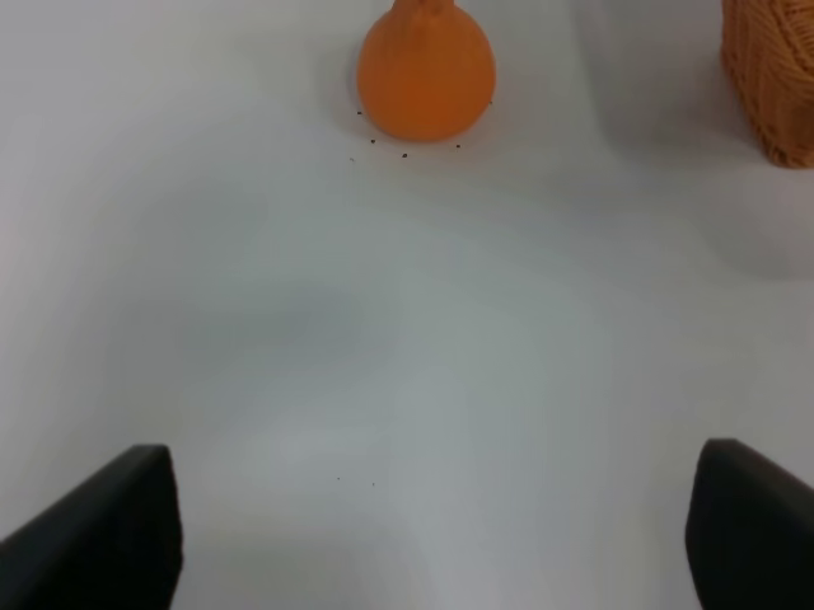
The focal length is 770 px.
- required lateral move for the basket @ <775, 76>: right
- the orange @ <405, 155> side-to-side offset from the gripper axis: left by 0.007 m
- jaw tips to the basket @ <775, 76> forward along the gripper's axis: 0.304 m
